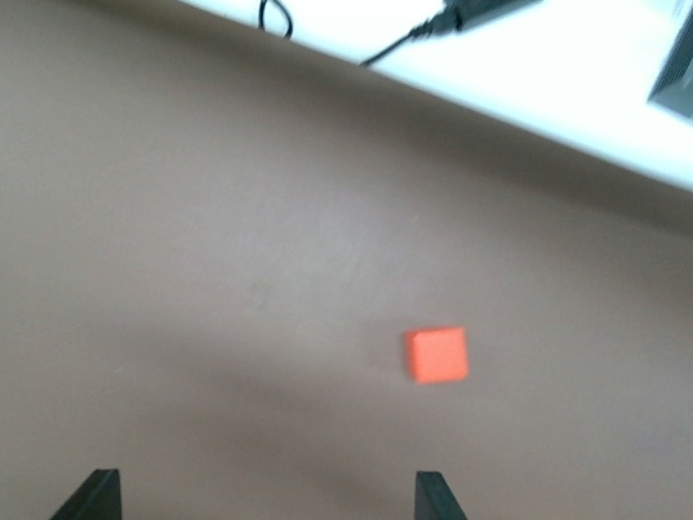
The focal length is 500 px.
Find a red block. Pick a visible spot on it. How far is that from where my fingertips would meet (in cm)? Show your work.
Where the fingertips would meet: pixel (269, 482), depth ≈ 16.4 cm
Red block: pixel (435, 351), depth ≈ 50.9 cm
Forward = object depth − fingertip depth = 50.9 − 16.4 = 34.5 cm
Right of the fingertips ≈ 14.8 cm
Down from the fingertips ≈ -0.3 cm
Total distance = √(forward² + right² + down²) = √(34.5² + 14.8² + (-0.3)²) = 37.5 cm
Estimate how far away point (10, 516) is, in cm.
55.1
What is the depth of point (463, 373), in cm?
51.1
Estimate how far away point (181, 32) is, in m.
0.543
